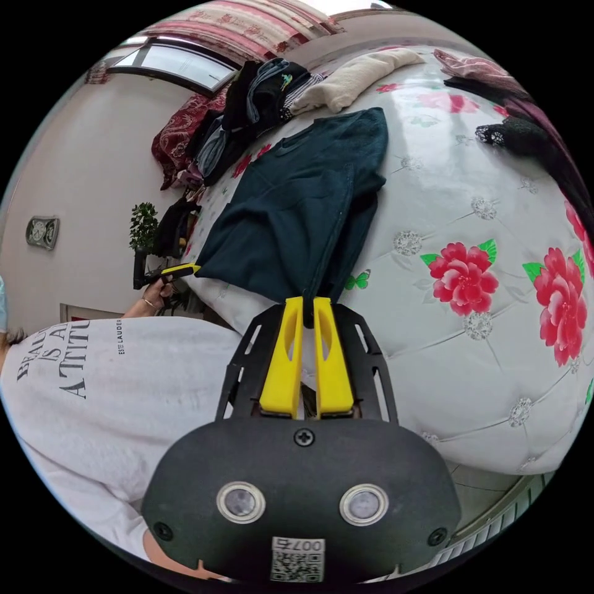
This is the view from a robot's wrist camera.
In this image, the depth of the point at <190, 191> is roughly 119.8 cm.
The point at <269, 147> lies at a distance from the point at <416, 410> of about 87.5 cm.
In this photo, of the point at <190, 239> and the point at <410, 192>, the one closer to the camera is the point at <410, 192>.
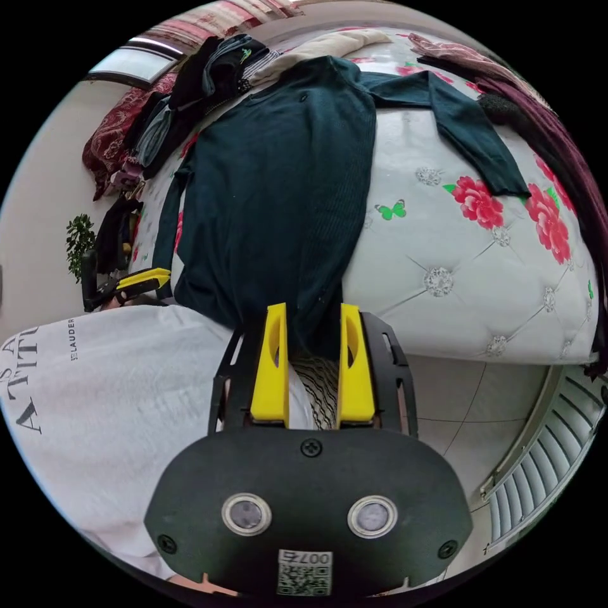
In this image, the depth of the point at <258, 217> is roughly 27.9 cm.
The point at <346, 212> lies at a distance from the point at <189, 199> of about 42.9 cm.
